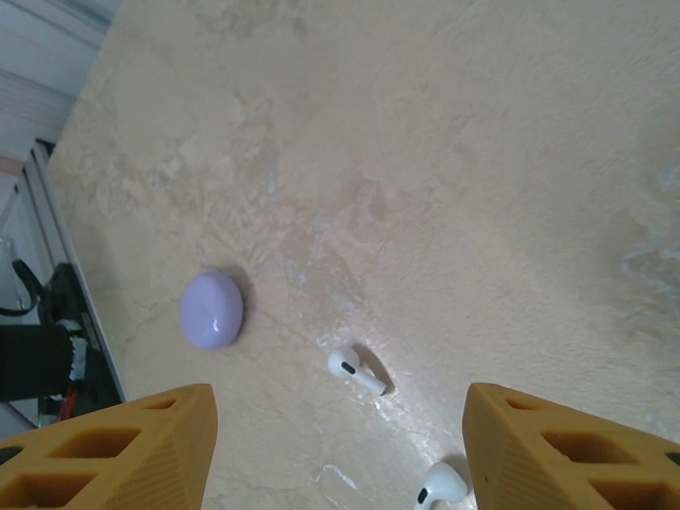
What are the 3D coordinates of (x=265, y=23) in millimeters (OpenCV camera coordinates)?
(-51, -160, 291)

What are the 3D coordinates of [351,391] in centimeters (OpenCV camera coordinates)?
(0.7, 7.1, 21.2)

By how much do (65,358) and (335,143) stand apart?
299 millimetres

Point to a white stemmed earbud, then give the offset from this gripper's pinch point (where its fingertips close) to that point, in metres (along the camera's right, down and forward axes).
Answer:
(356, 368), offset (0.008, 0.021, 0.106)

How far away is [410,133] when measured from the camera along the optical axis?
211 millimetres

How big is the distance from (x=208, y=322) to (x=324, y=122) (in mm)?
139

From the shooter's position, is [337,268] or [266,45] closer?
[337,268]

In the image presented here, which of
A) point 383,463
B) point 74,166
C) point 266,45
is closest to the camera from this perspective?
point 383,463

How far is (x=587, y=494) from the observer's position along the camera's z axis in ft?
0.177

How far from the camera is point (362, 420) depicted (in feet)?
0.677

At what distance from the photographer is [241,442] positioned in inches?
9.96

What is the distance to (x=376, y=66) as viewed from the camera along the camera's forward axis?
22.9 cm

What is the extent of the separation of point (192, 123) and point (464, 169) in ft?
0.747

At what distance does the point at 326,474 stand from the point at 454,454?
7.2 centimetres

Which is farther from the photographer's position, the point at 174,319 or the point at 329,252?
the point at 174,319

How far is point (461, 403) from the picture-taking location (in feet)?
0.588

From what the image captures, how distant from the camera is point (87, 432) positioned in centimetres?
7.2

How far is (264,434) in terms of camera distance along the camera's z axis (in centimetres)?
24.3
